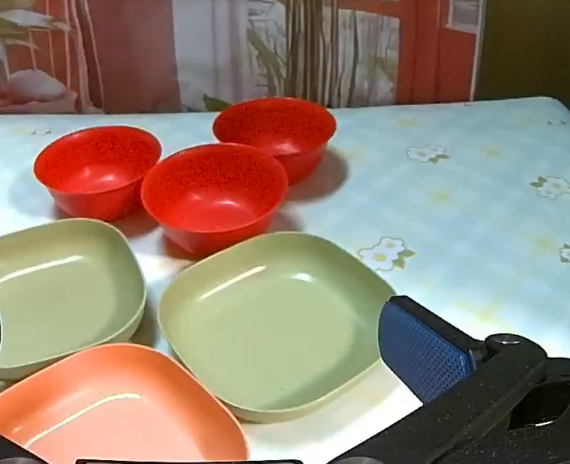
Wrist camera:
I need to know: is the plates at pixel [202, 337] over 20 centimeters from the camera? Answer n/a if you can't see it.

Yes

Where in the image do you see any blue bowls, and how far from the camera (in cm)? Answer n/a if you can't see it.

n/a

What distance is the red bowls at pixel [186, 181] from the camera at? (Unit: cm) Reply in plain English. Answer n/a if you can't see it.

It's about 50.8 centimeters away.

